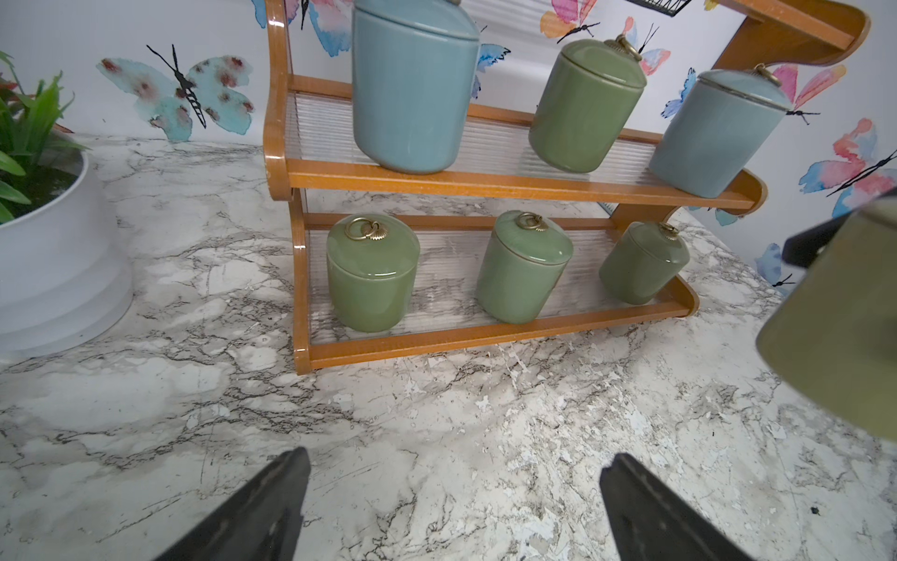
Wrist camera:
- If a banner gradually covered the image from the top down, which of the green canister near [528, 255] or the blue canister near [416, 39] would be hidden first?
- The blue canister.
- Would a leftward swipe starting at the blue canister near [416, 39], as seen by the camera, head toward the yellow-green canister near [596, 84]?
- No.
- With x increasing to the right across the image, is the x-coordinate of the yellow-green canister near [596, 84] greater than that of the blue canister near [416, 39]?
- Yes.
